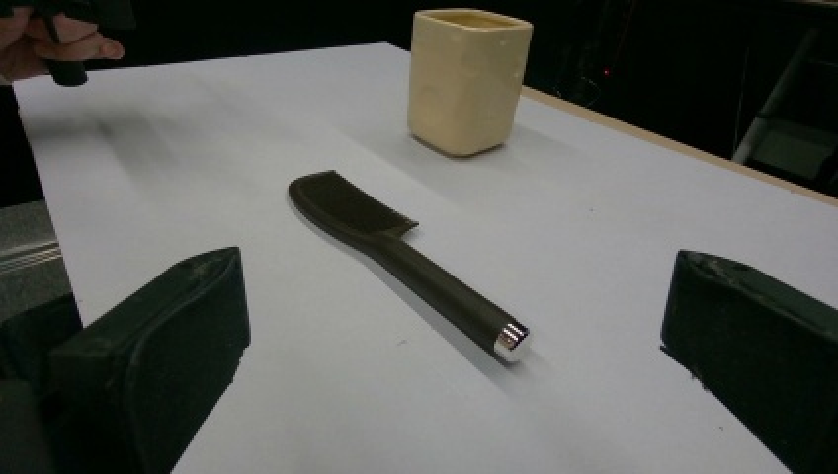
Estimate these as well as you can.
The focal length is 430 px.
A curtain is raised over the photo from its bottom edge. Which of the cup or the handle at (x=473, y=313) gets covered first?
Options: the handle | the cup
the handle
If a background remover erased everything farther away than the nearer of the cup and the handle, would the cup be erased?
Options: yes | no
yes
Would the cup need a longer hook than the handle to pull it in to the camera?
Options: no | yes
yes
